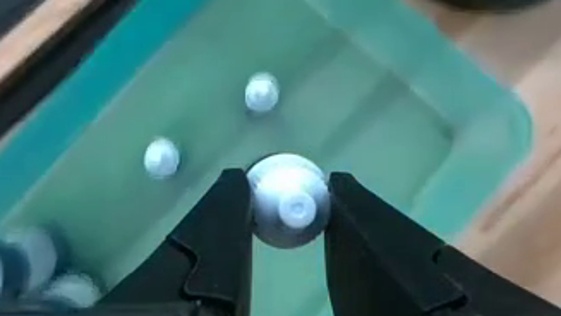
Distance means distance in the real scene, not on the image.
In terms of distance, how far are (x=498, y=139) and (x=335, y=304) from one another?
0.27m

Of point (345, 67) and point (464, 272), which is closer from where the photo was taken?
point (464, 272)

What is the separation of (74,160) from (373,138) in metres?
0.17

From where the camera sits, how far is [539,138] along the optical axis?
1.096 feet

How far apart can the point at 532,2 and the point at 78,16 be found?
0.26 m

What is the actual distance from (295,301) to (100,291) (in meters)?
0.11

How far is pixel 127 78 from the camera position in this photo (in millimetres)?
314

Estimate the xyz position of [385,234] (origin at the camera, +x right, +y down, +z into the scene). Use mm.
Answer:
(15, 11, 81)

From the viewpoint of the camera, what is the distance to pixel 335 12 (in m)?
0.33

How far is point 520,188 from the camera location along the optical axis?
0.33 meters

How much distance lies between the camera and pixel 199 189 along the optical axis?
1.045 ft

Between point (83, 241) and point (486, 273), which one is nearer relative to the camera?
point (486, 273)

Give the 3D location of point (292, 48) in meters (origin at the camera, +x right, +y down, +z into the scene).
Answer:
(0.007, -0.064, 0.324)

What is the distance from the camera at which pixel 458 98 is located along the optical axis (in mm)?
330

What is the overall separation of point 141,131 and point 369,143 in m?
0.13

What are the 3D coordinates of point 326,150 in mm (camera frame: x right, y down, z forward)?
(26, -5, 324)

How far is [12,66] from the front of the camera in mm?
301

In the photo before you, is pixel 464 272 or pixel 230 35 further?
pixel 230 35

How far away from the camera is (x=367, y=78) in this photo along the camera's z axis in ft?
1.07

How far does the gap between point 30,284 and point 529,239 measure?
0.27 meters

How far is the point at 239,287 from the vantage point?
0.07 m
